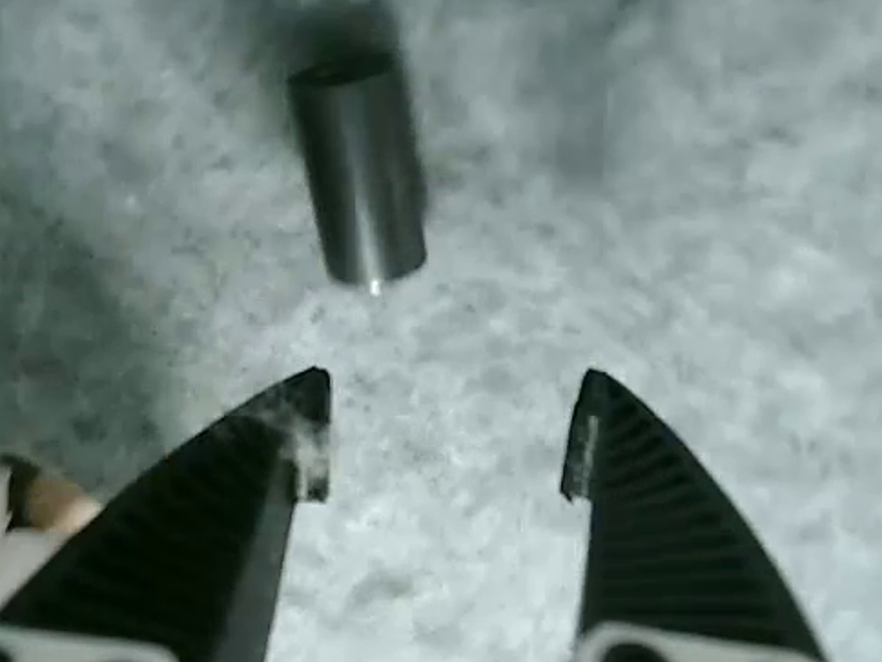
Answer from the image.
Query: Not the length, the width: how wide is the dark metal sleeve @ (356,168), in millimetres? Digits only.
Result: 19
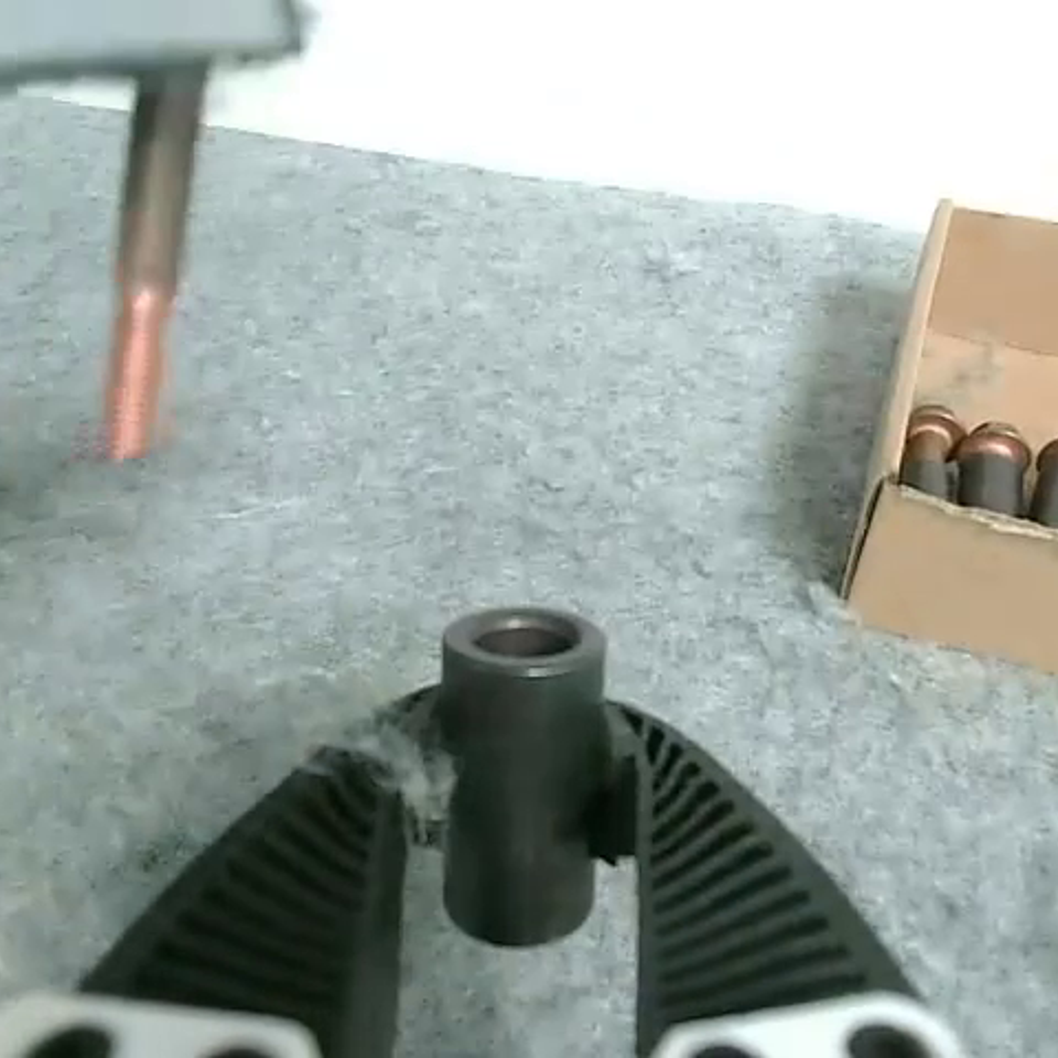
Query: Not the length, the width: how wide is the dark sleeve @ (521,761), in millimetres? Digits only.
Result: 18
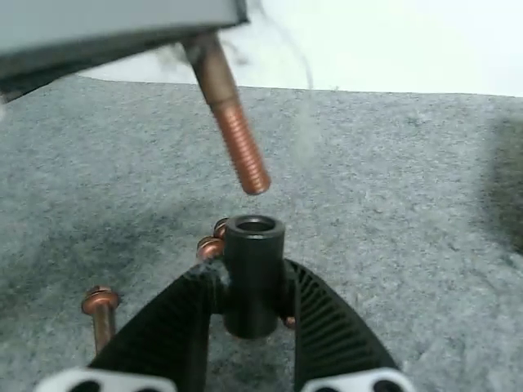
Query: Not the length, the width: how wide is the short black cylindrical sleeve @ (254,265), in millimetres? Digits only.
Result: 17
